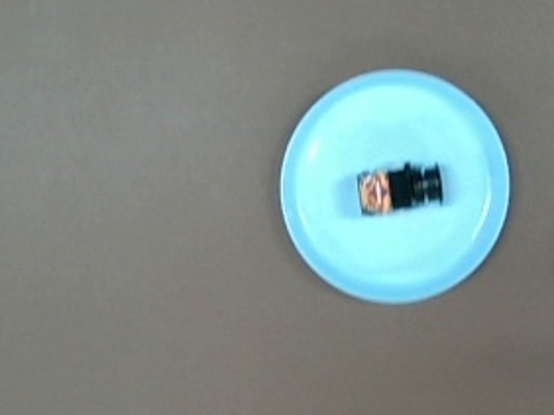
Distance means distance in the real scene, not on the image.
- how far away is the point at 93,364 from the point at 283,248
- About 19.7 centimetres, straight-line.
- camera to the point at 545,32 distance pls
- The point at 545,32 sits about 61.4 centimetres away.
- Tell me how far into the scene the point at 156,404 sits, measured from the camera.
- Roughly 66.7 centimetres from the viewpoint.
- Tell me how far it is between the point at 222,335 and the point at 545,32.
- Roughly 36.5 centimetres in a straight line.
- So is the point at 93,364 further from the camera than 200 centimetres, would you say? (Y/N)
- N
